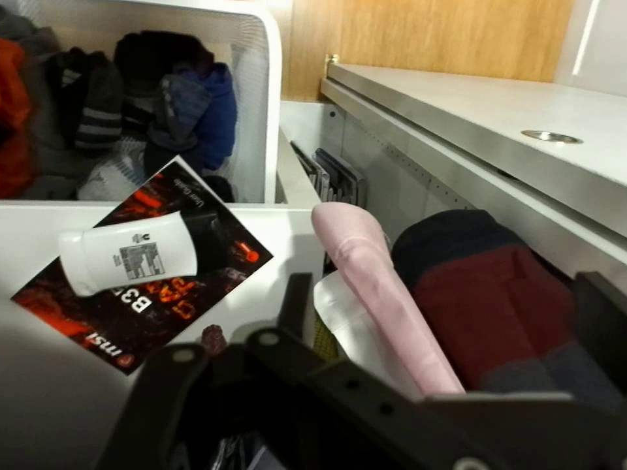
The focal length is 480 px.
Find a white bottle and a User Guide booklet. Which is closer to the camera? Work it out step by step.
White bottle: pixel (164, 247), depth ≈ 45.6 cm
User Guide booklet: pixel (121, 322), depth ≈ 50.6 cm
Comparison: 45.6 < 50.6
Closer to the camera: white bottle
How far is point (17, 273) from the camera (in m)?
0.46
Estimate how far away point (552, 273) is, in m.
0.39
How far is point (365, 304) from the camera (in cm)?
33.8
